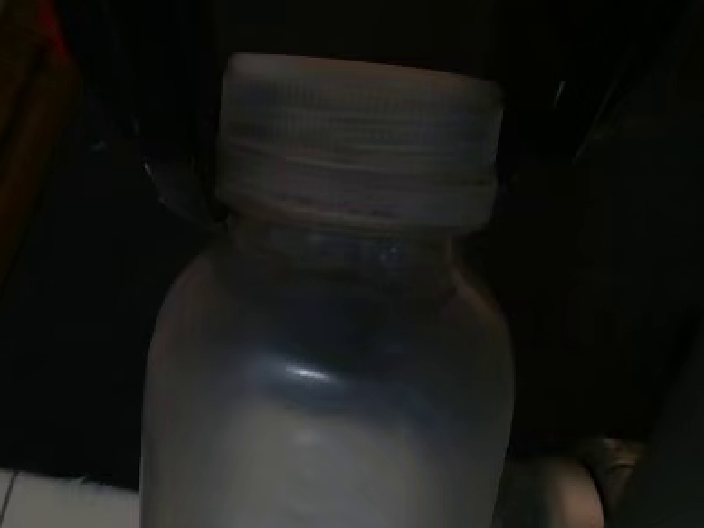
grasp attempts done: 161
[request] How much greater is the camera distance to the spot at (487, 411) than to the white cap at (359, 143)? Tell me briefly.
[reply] 21 millimetres more distance.
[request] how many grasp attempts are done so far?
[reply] 161 grasp attempts
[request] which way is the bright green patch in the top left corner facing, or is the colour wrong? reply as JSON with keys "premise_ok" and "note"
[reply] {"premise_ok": false, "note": "The bright patch in the top left corner is red, not green."}
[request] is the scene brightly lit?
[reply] No, the scene is very dark.
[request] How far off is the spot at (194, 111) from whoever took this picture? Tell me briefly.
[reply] 78 millimetres or so.
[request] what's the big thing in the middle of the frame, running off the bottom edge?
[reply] A translucent bottle
